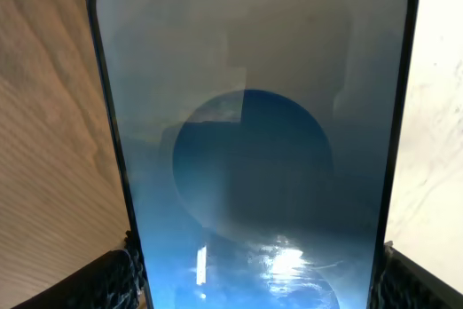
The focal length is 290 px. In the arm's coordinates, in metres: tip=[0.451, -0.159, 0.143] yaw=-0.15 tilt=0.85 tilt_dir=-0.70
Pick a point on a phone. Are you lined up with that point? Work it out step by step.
Phone: at (254, 85)
Going straight down, the gripper lands at: (258, 262)
Offset right in the picture ≈ 0.018 m
Offset up in the picture ≈ 0.050 m
Picture right, in the arm's axes = (cos(yaw), sin(yaw)) = (cos(-0.15), sin(-0.15)) = (0.989, -0.149)
Picture up, in the arm's axes = (-sin(yaw), cos(yaw)) = (0.149, 0.989)
Move = offset right * picture right + offset up * picture up = 0.018 * (0.989, -0.149) + 0.050 * (0.149, 0.989) = (0.025, 0.047) m
Target = tip + move = (0.451, -0.159) + (0.025, 0.047) = (0.476, -0.112) m
Distance to move = sqrt(0.025^2 + 0.047^2) = 0.053 m
Lined up (within 0.02 m)? 0.053 >= 0.02, so no
